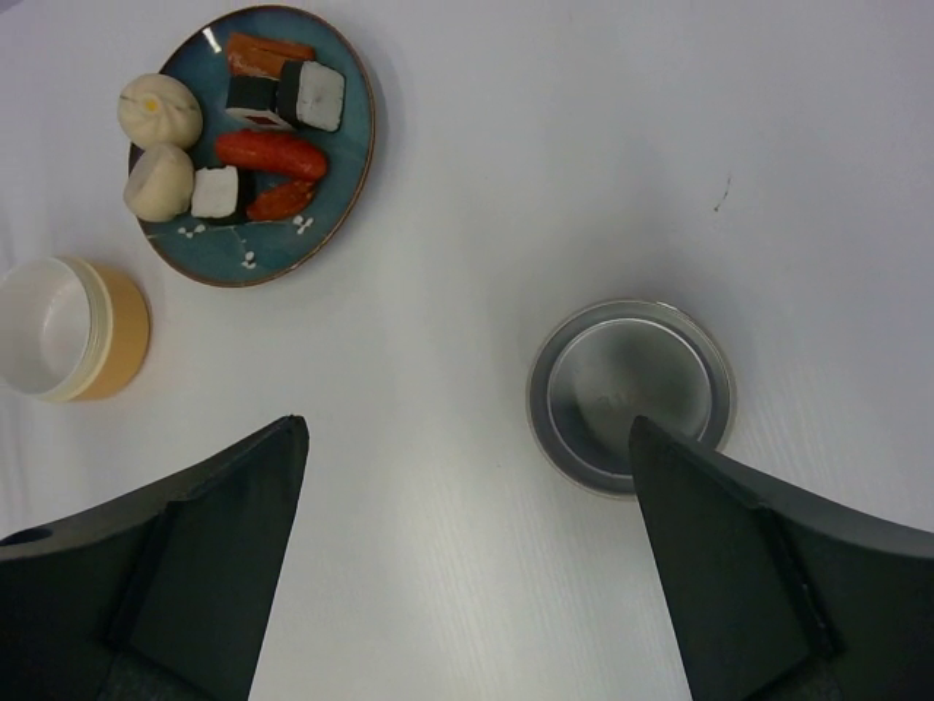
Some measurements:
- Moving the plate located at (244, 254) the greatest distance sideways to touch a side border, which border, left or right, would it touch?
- Right.
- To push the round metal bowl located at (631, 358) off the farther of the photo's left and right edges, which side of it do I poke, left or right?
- Right.
